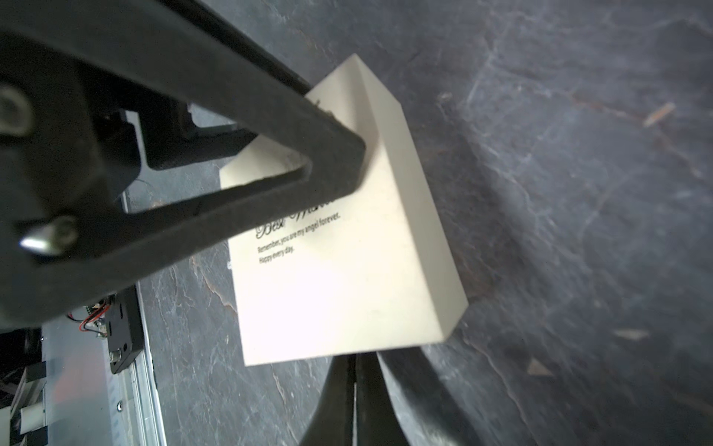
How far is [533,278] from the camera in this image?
0.078m

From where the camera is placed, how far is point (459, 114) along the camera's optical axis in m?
0.093

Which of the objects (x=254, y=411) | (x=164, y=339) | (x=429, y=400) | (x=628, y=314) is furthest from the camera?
(x=164, y=339)

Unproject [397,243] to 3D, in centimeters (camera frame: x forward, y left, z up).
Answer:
(6.8, -1.3, -0.7)

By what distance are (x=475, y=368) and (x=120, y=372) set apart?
356mm

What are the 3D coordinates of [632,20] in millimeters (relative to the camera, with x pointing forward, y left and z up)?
(69, -78, 50)

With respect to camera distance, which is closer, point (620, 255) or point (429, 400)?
point (620, 255)

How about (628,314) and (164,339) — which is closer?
(628,314)

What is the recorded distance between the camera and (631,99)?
6.8cm

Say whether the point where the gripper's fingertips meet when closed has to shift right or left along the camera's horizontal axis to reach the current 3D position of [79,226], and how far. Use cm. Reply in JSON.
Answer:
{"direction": "left", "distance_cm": 5.4}

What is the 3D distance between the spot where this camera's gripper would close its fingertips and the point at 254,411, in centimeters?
9.6

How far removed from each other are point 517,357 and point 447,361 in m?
0.022

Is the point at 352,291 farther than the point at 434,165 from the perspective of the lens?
No

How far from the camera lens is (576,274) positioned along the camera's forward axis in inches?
2.85

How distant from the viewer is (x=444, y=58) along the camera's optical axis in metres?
0.097

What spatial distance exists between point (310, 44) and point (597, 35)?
0.397 ft

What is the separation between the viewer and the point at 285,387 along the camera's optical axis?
0.440ft

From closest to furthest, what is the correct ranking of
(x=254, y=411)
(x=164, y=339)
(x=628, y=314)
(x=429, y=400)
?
(x=628, y=314) → (x=429, y=400) → (x=254, y=411) → (x=164, y=339)

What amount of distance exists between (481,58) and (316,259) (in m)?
0.089

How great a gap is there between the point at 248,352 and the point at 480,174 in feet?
0.351

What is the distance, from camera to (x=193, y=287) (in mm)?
196

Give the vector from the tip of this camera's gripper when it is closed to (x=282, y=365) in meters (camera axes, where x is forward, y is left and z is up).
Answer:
(0.041, 0.038, -0.025)

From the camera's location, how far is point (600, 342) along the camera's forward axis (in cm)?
6.9

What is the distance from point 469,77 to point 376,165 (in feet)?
0.172

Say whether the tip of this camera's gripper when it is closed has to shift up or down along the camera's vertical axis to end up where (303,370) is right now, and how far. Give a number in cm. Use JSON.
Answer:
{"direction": "down", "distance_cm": 2.3}

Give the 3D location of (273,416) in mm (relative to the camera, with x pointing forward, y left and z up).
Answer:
(138, 43, -103)

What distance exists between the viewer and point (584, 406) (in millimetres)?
70
